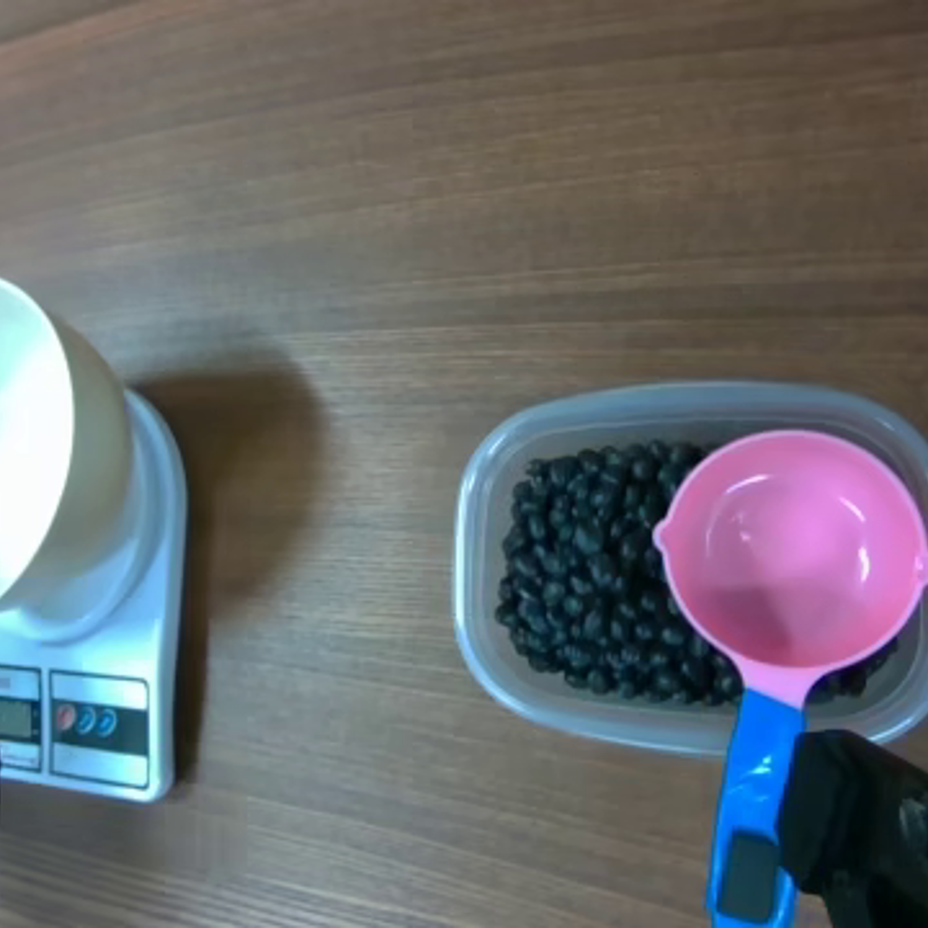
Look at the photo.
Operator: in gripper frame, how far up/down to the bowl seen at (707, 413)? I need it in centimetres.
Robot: 3.3 cm down.
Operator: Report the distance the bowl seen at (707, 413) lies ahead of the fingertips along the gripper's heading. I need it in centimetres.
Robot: 19.7 cm.
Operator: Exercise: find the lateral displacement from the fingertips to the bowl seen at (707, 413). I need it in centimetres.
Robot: 10.3 cm right.
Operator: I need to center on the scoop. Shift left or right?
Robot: Right.
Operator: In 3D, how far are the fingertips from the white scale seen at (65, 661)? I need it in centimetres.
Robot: 39.2 cm.
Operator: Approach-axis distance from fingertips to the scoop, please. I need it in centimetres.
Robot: 17.2 cm.
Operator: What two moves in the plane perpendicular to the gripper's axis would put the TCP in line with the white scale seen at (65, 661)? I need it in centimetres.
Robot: 18.0 cm left and 20.6 cm down.
